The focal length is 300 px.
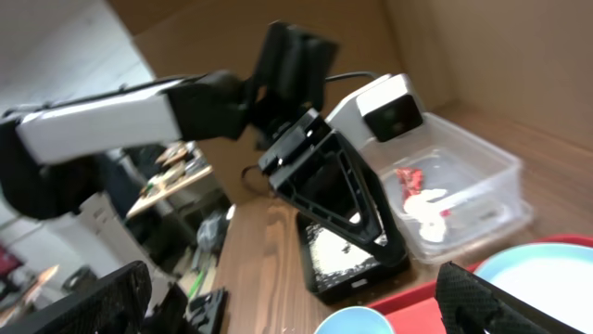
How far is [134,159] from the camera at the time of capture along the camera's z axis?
2292mm

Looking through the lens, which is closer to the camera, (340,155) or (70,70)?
(340,155)

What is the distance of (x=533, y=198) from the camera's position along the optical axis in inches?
18.74

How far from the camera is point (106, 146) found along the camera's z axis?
0.33 m

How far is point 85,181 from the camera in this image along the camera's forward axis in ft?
1.28

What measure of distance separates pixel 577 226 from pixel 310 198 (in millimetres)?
424

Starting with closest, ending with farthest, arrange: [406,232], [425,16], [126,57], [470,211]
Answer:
[470,211], [406,232], [425,16], [126,57]

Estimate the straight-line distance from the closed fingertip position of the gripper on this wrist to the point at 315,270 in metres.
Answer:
0.52

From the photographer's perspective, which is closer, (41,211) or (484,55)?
(41,211)

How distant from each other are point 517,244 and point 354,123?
1.185 feet

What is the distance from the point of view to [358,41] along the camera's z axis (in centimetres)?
83.1

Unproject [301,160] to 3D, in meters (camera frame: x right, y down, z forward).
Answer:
(0.006, -0.005, 0.216)

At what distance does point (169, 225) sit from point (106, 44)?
1.52 m

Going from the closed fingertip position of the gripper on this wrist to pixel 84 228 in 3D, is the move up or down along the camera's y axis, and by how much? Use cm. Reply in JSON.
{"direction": "down", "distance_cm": 4.4}

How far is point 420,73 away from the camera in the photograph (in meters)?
0.85

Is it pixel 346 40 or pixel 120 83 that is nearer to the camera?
pixel 346 40

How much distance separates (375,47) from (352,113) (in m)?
0.70

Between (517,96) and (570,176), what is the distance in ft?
0.69

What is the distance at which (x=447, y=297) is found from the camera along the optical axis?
0.292ft

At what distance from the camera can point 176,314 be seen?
485 millimetres

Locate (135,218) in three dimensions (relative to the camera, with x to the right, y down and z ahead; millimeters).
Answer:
(-1254, 413, 2377)

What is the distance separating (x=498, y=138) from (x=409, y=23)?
0.39 meters

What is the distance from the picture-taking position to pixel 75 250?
15.45 inches

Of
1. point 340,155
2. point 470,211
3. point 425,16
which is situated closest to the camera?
point 340,155

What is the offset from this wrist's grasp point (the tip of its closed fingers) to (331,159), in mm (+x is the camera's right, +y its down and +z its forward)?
(27, -40, 117)

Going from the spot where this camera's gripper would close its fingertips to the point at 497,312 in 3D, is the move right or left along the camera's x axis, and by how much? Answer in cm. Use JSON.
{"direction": "right", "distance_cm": 4.7}

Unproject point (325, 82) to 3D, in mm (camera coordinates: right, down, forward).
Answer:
(31, -80, 286)
